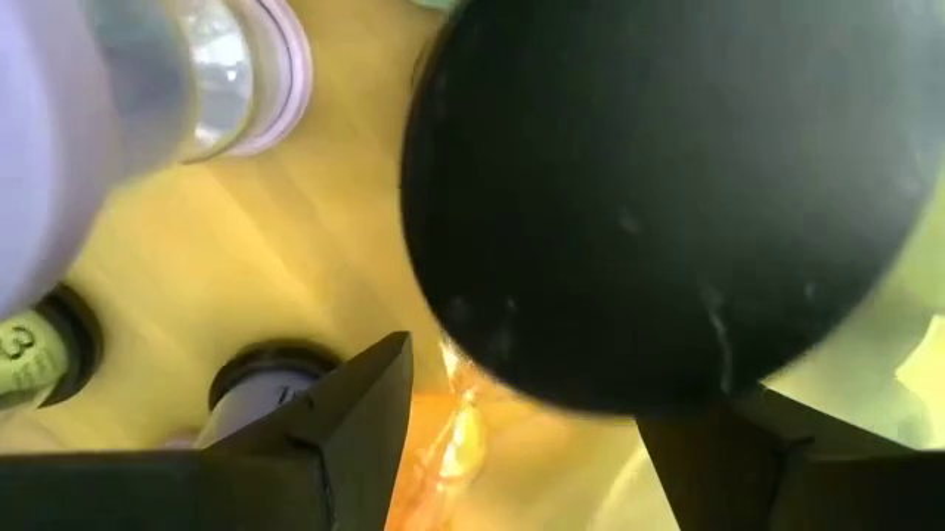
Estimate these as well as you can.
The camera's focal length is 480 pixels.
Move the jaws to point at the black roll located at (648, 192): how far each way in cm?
0.6 to the right, 4.6 up

